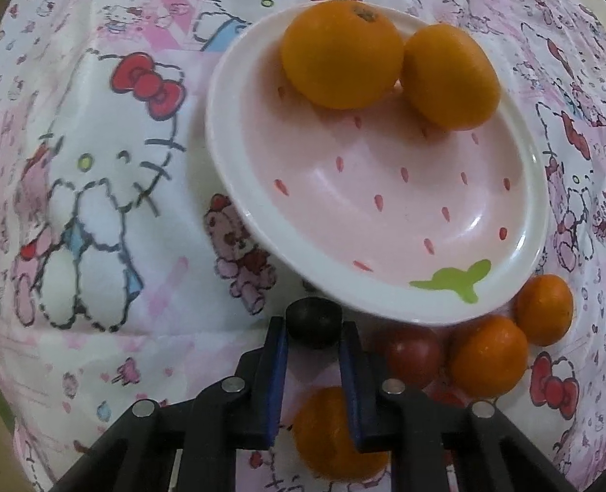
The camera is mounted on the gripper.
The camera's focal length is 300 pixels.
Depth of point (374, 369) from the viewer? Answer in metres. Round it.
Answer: About 0.09 metres.
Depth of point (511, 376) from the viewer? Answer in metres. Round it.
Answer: About 0.10 metres.
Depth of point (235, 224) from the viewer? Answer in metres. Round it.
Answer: About 0.12 metres.
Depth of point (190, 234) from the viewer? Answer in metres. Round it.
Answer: About 0.12 metres.
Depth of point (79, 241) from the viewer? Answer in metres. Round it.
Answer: About 0.10 metres.
